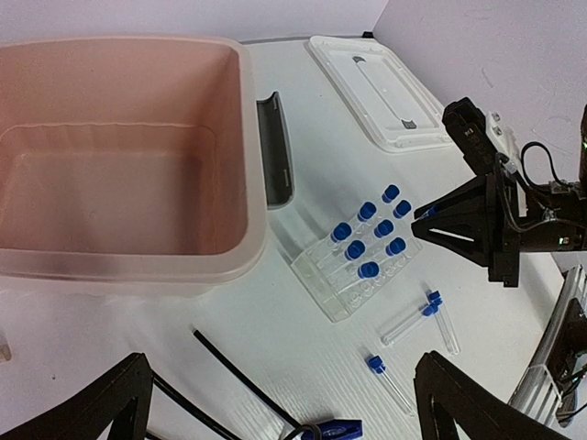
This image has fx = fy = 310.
the cap at pixel (392, 192) L/R = Right
the cap at pixel (392, 192) distance along gripper axis = 8.3 inches
